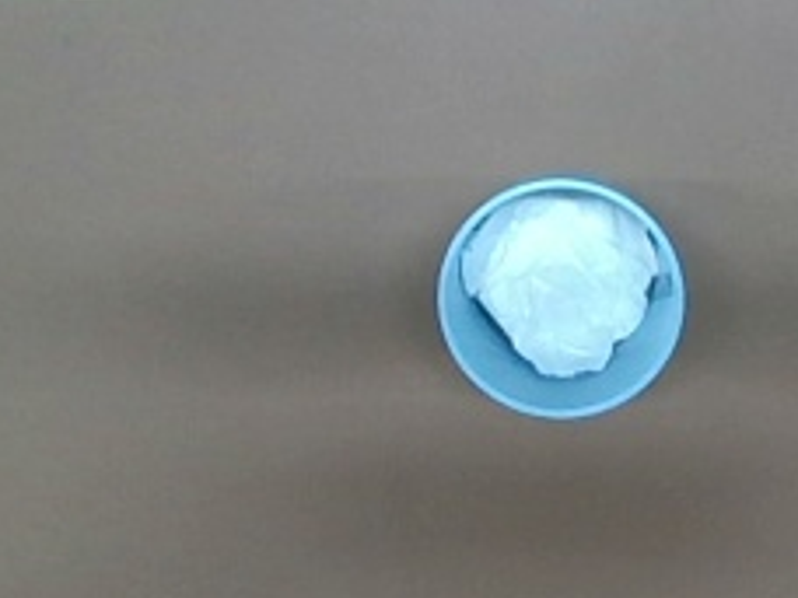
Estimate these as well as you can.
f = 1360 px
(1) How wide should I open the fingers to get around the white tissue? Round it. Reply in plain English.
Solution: Roughly 6 centimetres.
